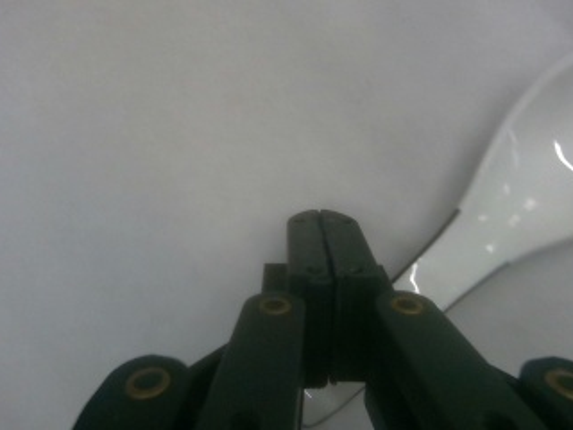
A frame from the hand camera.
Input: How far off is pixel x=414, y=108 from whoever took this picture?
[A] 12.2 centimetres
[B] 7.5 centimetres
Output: [A]
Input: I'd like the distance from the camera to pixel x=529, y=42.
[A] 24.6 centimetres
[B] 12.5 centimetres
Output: [B]
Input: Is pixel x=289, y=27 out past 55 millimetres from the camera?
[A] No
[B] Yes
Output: [B]
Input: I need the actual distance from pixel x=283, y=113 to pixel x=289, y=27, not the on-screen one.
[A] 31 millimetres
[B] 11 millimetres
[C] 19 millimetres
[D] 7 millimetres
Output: [A]
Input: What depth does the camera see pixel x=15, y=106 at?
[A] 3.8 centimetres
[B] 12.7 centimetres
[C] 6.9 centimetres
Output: [B]
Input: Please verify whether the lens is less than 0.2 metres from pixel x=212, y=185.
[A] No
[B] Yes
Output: [B]
